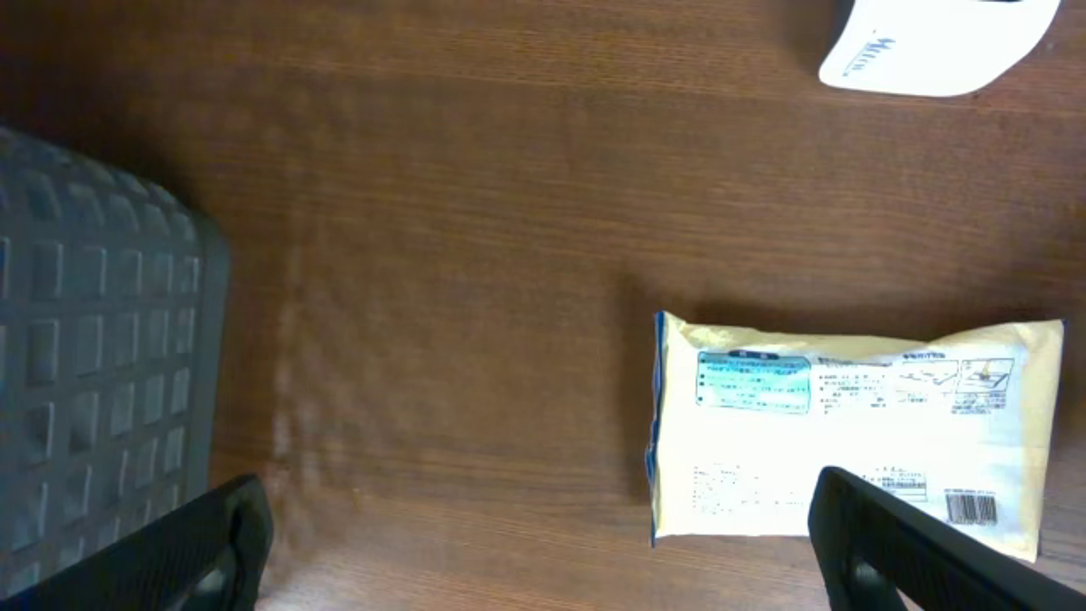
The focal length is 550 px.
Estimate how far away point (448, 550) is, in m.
0.366
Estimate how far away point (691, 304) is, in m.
0.343
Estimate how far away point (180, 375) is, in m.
0.337
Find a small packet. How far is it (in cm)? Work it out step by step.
Pixel: (913, 413)
Opposite edges: (656, 418), (1049, 441)
Apparent size = sqrt((1049 - 656)^2 + (441 - 418)^2) = 394 px
Physical size: about 21.6 cm
Depth = focal length * physical size / apparent size = 550 * 21.6 / 394 = 30.2 cm
